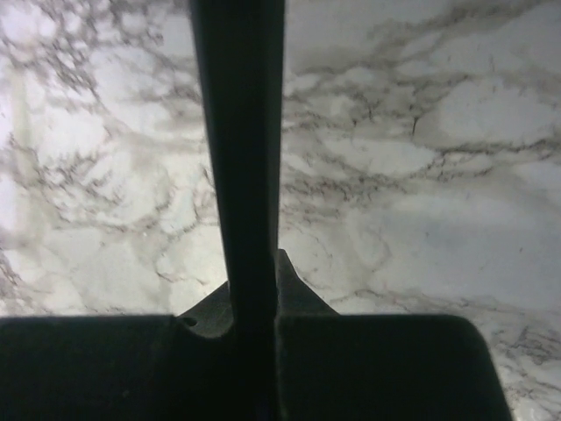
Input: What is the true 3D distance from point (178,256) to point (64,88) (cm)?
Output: 24 cm
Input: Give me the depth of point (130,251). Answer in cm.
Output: 31 cm
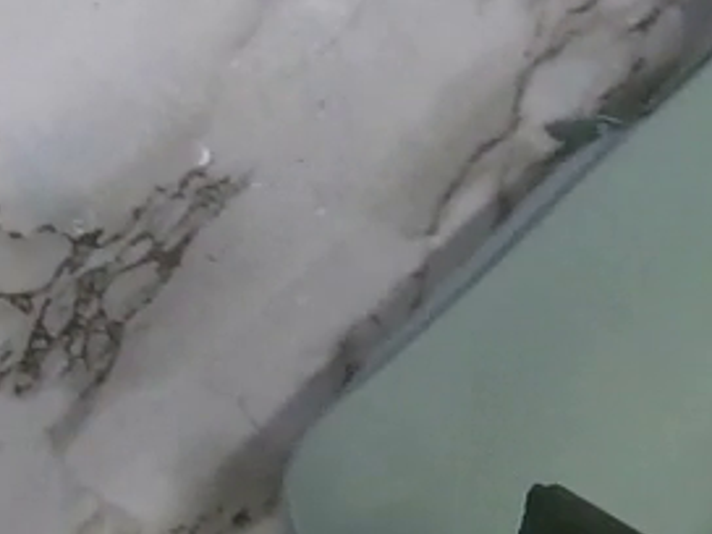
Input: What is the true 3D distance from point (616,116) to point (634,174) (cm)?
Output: 6 cm
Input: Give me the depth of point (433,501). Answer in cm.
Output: 18 cm
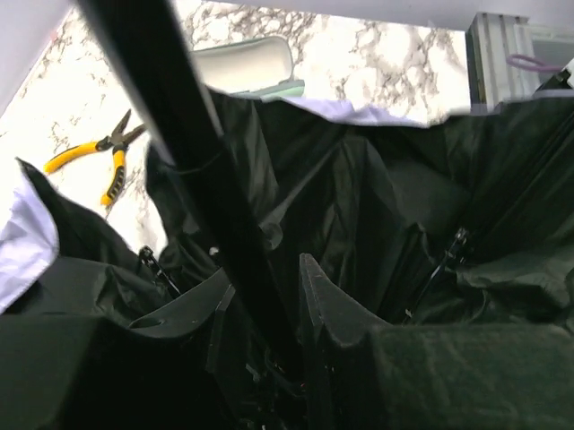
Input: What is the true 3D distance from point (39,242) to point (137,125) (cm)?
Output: 28 cm
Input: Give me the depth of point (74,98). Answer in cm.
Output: 55 cm
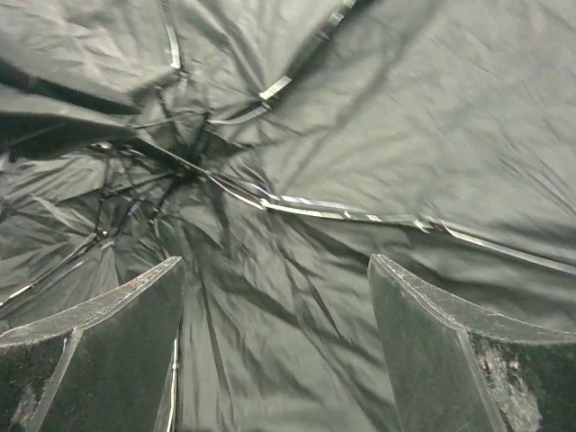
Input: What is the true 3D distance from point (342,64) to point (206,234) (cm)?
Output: 21 cm
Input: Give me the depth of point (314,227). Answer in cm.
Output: 29 cm
